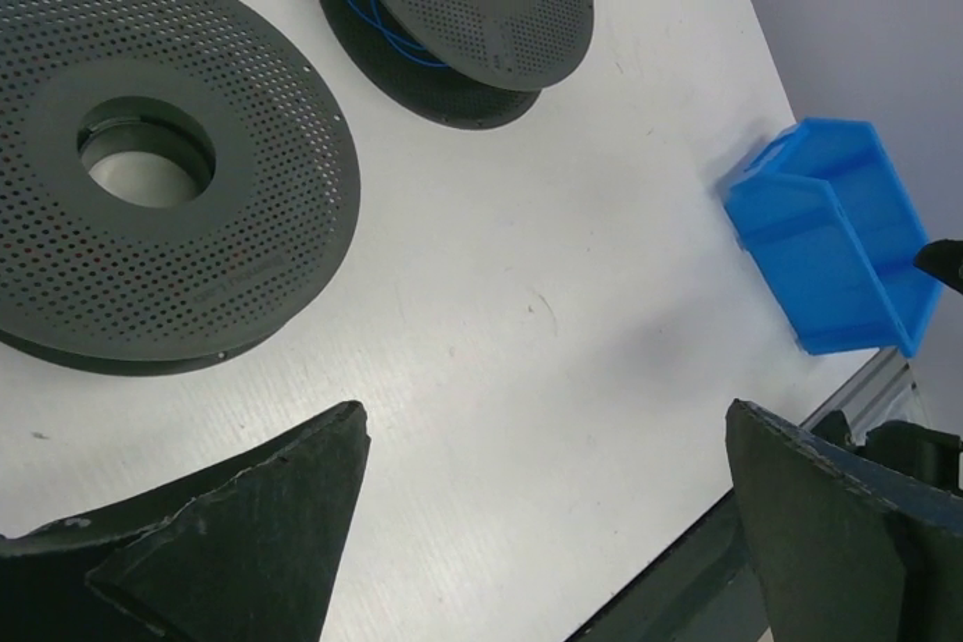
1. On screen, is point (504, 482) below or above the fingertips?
below
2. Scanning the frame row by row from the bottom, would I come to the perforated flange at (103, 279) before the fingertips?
no
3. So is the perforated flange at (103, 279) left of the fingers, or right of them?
left
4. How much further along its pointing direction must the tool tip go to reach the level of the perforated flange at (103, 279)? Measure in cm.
about 10.7 centimetres
